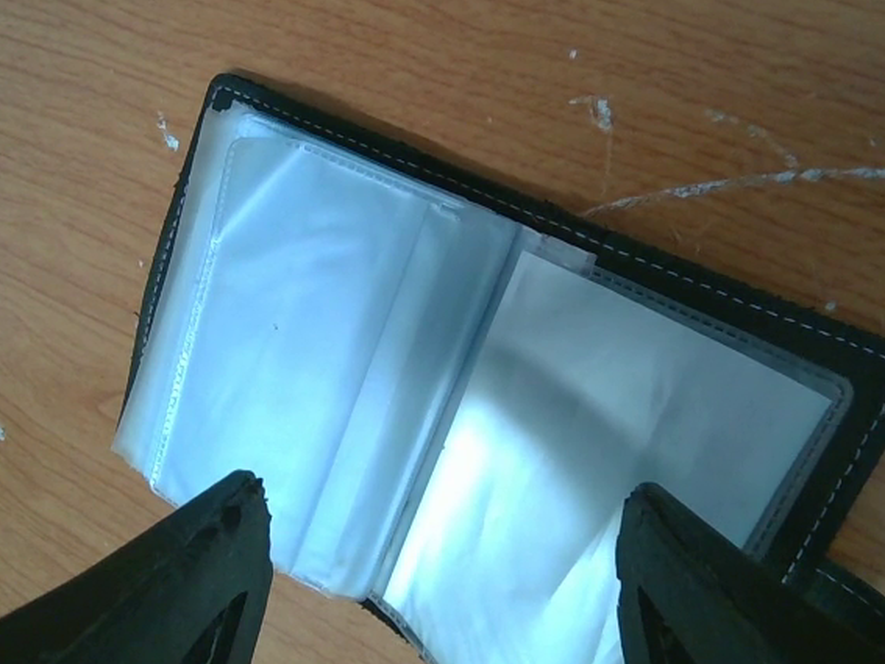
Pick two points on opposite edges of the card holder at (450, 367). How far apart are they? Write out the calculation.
Real size ≈ 15.9 cm
Edges: (145, 293), (817, 566)
Size in the image = √((817 - 145)² + (566 - 293)²) = 725 px
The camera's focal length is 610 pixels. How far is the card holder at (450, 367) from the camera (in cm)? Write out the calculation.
Depth = focal length × real size / size in the image = 610 × 15.9 / 725 = 13.4 cm
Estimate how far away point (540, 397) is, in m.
0.118
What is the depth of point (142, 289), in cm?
16.3
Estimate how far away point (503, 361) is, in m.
0.122
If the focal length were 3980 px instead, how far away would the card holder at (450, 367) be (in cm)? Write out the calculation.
Depth = focal length × real size / size in the image = 3980 × 15.9 / 725 = 87.3 cm
